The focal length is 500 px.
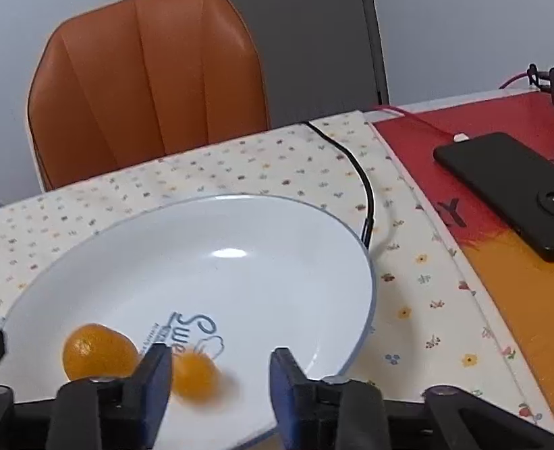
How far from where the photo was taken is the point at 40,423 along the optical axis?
0.263ft

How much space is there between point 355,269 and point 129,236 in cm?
15.9

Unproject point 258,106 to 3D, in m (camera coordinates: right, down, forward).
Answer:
(-0.031, -0.210, 0.878)

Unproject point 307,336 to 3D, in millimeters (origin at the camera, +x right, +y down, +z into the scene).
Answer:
(16, 55, 246)

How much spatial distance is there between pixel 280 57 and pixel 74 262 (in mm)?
1673

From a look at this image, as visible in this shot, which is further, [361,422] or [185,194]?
[185,194]

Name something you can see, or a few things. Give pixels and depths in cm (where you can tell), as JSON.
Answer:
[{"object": "small orange fruit", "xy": [196, 377], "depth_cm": 22.9}, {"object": "white plate", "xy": [272, 231], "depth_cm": 30.8}, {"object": "black phone", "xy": [529, 204], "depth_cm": 31.1}, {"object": "black cable", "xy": [370, 201]}]

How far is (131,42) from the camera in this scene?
937 mm

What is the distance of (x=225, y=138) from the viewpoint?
0.938 meters

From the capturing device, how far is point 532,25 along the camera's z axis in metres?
0.873

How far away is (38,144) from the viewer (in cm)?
90.1

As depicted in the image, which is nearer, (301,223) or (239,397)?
(239,397)

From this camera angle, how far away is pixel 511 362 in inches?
8.30

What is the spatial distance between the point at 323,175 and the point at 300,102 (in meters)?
1.587

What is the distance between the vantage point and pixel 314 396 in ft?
0.324

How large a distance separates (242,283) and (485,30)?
3.452 ft

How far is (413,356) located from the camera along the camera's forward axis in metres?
0.233

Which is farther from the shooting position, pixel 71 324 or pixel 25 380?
pixel 71 324
